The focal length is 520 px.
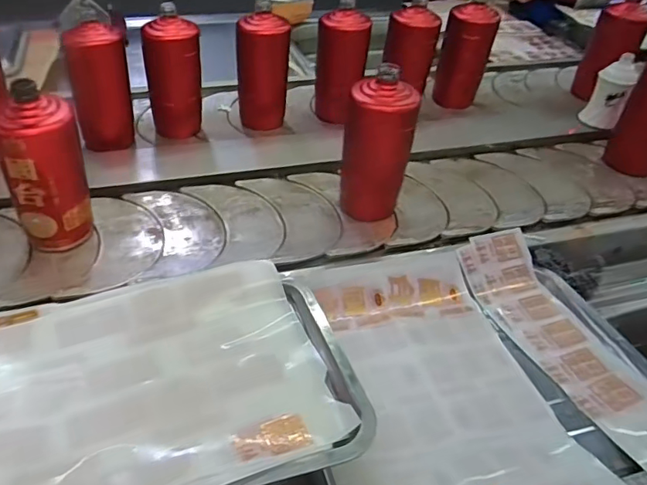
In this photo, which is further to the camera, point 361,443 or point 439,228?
point 439,228

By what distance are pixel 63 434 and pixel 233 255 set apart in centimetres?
27.3

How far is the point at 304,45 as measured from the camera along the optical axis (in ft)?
3.967

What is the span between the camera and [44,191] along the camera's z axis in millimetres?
514

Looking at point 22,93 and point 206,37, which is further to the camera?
point 206,37

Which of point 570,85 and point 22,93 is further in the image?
point 570,85

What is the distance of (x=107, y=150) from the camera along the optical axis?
2.434ft

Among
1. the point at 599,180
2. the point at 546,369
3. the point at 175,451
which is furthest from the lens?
the point at 599,180

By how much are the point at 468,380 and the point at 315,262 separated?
0.201 m

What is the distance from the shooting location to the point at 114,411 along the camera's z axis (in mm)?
412

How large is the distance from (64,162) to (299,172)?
1.085 feet

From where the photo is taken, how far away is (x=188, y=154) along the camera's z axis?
0.738 metres

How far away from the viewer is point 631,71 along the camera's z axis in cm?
81.4

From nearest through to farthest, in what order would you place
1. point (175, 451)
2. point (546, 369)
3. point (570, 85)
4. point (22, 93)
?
point (175, 451) → point (22, 93) → point (546, 369) → point (570, 85)

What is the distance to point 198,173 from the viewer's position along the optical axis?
70.4cm

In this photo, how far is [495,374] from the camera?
54.7 cm

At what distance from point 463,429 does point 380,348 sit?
0.107 meters

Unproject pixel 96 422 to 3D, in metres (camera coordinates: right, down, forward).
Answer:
(-0.179, 0.141, 0.402)

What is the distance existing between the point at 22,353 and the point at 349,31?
2.064ft

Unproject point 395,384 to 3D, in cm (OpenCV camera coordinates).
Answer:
(6.8, 13.6, 52.0)

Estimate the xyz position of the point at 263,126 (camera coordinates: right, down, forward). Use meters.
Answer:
(-0.100, -0.195, 0.849)

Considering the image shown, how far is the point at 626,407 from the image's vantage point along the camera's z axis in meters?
0.519

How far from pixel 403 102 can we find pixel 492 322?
0.265 m
